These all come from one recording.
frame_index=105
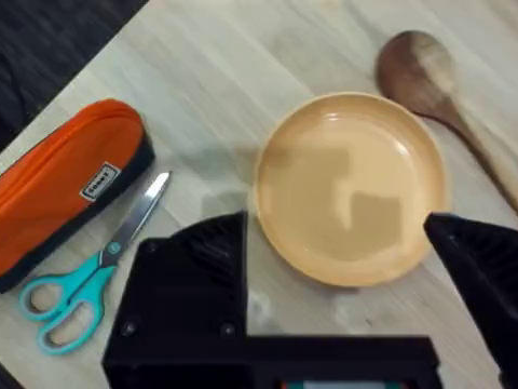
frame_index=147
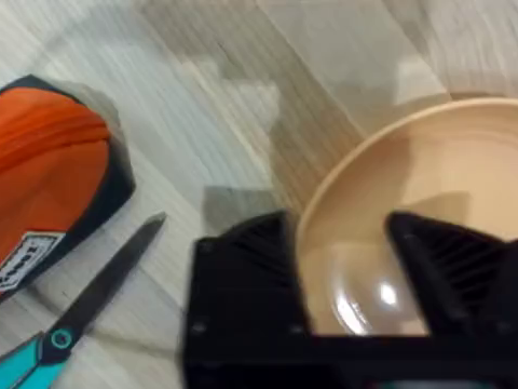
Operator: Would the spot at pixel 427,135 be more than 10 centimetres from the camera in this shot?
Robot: yes
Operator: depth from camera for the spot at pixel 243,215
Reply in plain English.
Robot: Somewhere near 21.8 centimetres.
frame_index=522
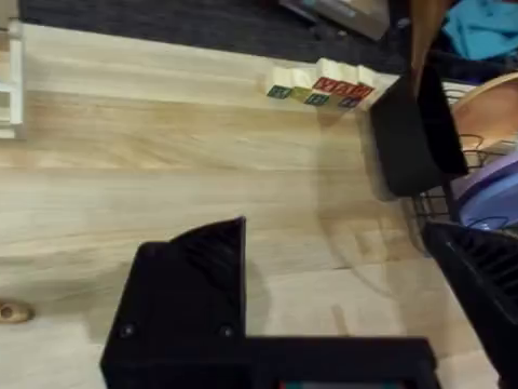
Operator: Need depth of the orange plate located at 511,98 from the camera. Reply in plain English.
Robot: Its depth is about 61.2 centimetres.
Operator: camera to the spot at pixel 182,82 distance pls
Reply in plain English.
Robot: Around 51.2 centimetres.
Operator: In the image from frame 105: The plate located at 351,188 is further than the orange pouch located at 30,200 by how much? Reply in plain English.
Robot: Roughly 8.9 centimetres.
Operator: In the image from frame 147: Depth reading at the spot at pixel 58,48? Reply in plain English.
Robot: Roughly 20.2 centimetres from the viewpoint.
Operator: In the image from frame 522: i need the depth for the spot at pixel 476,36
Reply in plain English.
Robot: Depth: 197.6 centimetres.
